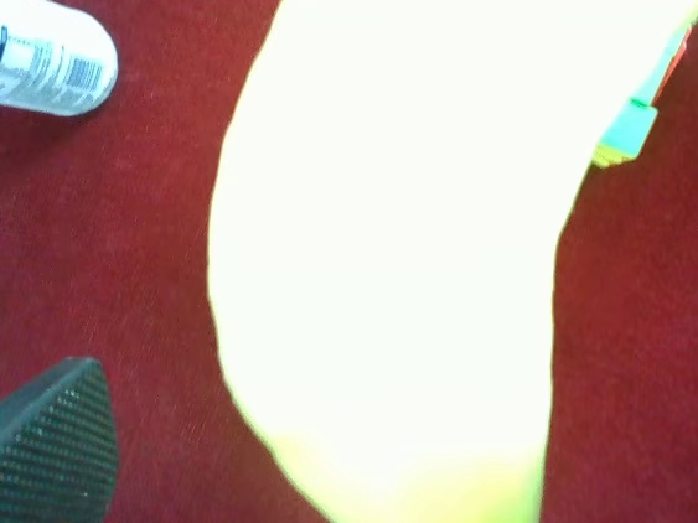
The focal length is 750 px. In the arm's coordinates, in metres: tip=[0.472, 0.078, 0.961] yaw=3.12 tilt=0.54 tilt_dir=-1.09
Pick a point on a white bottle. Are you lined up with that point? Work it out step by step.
White bottle: at (58, 58)
Where the gripper would land: (549, 313)
Error right in the image ≈ -0.195 m
Error up in the image ≈ 0.114 m
Image right, in the arm's axes = (cos(yaw), sin(yaw)) = (cos(3.12), sin(3.12)) = (-1.000, 0.022)
Image up, in the arm's axes = (-sin(yaw), cos(yaw)) = (-0.022, -1.000)
Move = error right * image right + error up * image up = -0.195 * (-1.000, 0.022) + 0.114 * (-0.022, -1.000) = (0.192, -0.118) m
Target = tip + move = (0.472, 0.078) + (0.192, -0.118) = (0.664, -0.040) m
Distance to move = sqrt(0.192^2 + (-0.118)^2) = 0.225 m
Lined up (within 0.02 m)? 0.225 >= 0.02, so no
